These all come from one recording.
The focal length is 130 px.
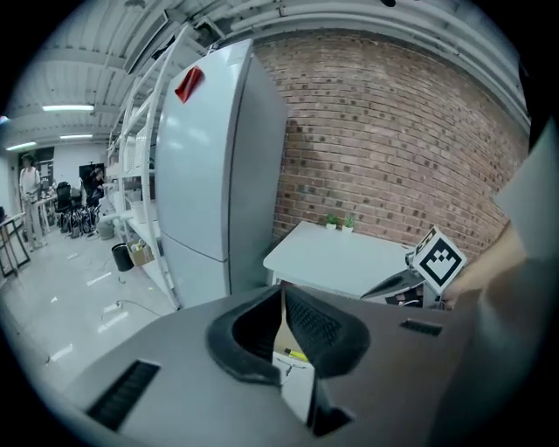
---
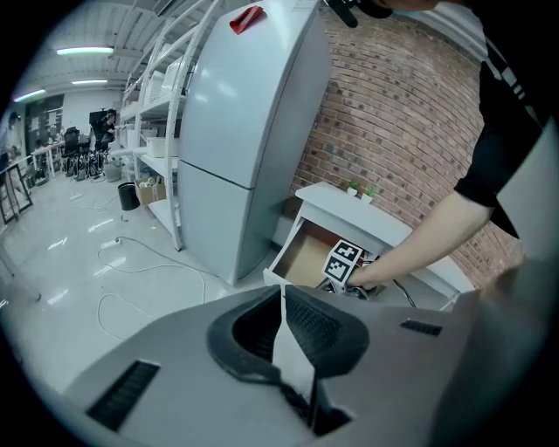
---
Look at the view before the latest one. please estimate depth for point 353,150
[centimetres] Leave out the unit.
70.7

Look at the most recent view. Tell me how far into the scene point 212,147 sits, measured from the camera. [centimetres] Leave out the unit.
44.2

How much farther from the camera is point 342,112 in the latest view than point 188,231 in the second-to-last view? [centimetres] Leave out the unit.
18.0

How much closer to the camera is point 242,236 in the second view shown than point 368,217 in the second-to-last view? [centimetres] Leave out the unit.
19.5

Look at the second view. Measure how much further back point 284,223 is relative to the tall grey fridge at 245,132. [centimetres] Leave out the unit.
72.0

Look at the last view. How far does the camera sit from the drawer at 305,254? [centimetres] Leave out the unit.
54.5

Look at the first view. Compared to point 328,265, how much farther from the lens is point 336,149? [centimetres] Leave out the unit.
30.5

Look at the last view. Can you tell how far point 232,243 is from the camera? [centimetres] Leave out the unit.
59.7

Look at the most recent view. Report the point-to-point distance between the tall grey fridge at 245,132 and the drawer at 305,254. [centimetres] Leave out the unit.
51.4

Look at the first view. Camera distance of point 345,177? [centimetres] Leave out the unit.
76.9

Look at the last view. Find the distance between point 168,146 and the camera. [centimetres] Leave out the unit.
49.6

